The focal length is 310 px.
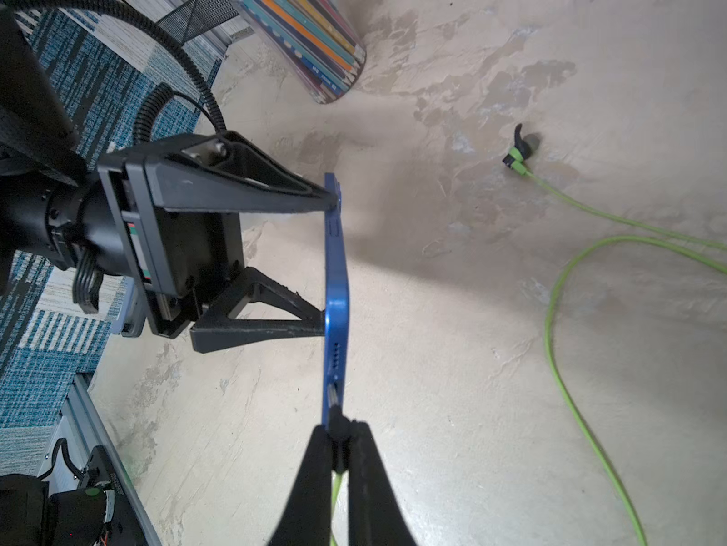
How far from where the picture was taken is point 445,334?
241 mm

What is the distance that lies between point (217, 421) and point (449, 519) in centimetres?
26.1

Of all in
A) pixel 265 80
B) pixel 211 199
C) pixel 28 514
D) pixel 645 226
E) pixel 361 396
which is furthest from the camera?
pixel 265 80

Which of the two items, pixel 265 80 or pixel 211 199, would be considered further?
pixel 265 80

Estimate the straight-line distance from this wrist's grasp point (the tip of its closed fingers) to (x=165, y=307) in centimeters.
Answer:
14.5

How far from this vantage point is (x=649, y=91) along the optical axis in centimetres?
21.9

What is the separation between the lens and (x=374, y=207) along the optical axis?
31.1 cm

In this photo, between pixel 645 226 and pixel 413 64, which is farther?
pixel 413 64

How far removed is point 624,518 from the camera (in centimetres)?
17.1

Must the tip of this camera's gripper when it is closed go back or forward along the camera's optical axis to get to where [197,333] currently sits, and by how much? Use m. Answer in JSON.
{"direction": "forward", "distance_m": 0.082}

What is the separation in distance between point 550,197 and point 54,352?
837 mm

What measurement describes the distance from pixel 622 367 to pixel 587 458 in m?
0.052

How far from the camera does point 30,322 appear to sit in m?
0.521

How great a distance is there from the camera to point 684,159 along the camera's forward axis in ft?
0.656

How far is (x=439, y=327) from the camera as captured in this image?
24.6cm

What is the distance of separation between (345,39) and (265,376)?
360 millimetres

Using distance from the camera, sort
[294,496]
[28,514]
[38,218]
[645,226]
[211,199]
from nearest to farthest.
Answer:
[294,496]
[211,199]
[38,218]
[645,226]
[28,514]

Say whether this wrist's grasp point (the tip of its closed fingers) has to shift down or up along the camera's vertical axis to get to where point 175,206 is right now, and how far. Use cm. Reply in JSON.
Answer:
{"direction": "up", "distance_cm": 7.9}

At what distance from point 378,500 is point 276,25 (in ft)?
1.252

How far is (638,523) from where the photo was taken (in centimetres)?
16.7

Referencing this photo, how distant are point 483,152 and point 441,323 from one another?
0.458 ft

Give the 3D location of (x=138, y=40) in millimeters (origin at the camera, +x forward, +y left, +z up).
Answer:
(562, 442, 424)

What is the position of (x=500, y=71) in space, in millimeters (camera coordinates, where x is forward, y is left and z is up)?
(279, -120, 166)

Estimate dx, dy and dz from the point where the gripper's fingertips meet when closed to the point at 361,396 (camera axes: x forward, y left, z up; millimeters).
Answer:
(167, -4, -47)

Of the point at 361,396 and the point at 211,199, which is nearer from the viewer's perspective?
the point at 211,199

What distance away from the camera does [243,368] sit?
13.54 inches

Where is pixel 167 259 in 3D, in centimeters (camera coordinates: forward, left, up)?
(15.2, 10.3, 0.7)
